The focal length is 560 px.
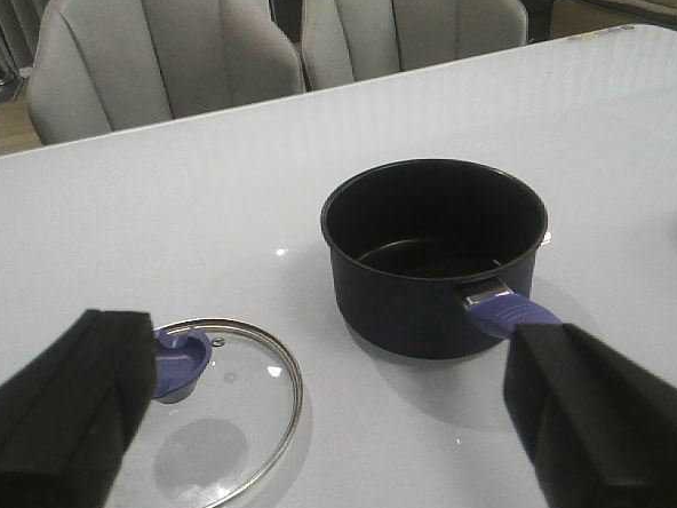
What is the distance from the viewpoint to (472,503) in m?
0.340

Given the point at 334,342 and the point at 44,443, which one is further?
the point at 334,342

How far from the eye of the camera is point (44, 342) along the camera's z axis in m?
0.483

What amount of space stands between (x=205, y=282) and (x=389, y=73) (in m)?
0.834

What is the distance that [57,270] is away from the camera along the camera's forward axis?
22.24 inches

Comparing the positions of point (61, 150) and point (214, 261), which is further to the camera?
point (61, 150)

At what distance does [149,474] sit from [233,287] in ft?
0.598

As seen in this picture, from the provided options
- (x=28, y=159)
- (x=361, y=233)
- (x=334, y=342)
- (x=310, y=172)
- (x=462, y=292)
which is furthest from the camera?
(x=28, y=159)

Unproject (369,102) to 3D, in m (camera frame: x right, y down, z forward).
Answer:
(0.048, -0.231, 0.844)

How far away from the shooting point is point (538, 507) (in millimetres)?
336

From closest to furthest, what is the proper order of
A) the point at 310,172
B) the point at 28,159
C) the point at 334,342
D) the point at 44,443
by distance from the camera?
the point at 44,443
the point at 334,342
the point at 310,172
the point at 28,159

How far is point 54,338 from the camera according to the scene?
48.6 centimetres

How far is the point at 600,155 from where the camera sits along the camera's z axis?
655 millimetres

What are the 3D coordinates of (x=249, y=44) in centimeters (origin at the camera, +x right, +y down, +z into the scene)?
(-16.7, -39.6, 104.3)

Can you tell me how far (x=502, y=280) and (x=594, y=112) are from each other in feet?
1.598

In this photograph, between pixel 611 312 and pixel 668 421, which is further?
pixel 611 312

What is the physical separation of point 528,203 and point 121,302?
0.364 m

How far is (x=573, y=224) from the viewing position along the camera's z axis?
1.803ft

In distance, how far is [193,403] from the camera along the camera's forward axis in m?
0.417

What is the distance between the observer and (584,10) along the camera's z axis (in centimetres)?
172.6

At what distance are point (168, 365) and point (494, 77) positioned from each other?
2.334ft

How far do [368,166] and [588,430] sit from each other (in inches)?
24.37

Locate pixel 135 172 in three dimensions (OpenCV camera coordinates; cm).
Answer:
(-26.3, -10.6, 72.2)
